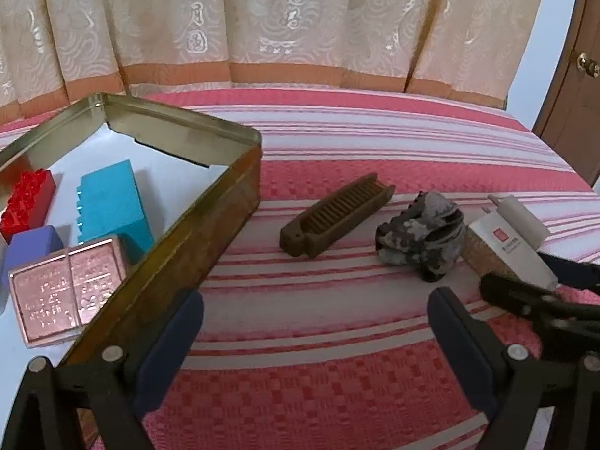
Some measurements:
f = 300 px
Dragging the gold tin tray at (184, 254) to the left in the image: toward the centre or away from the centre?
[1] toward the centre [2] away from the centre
2

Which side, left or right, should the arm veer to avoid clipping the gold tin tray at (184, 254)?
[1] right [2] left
1

